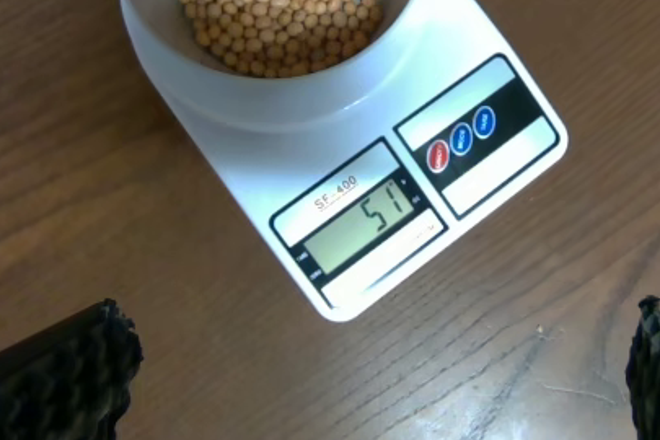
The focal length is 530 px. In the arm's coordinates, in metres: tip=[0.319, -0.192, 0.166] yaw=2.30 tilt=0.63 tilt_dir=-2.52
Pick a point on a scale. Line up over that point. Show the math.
Scale: at (351, 212)
Spot straight below the gripper: (359, 284)
Offset right in the image ≈ -0.005 m
Offset up in the image ≈ 0.032 m
Image right, in the arm's axes = (cos(yaw), sin(yaw)) = (cos(2.30), sin(2.30)) = (-0.666, 0.746)
Image up, in the arm's axes = (-sin(yaw), cos(yaw)) = (-0.746, -0.666)
Move = offset right * image right + offset up * image up = -0.005 * (-0.666, 0.746) + 0.032 * (-0.746, -0.666) = (-0.021, -0.025) m
Target = tip + move = (0.319, -0.192) + (-0.021, -0.025) = (0.298, -0.217) m
Distance to move = sqrt((-0.021)^2 + (-0.025)^2) = 0.033 m
Lined up before the move (within 0.02 m)? 0.033 >= 0.02, so no
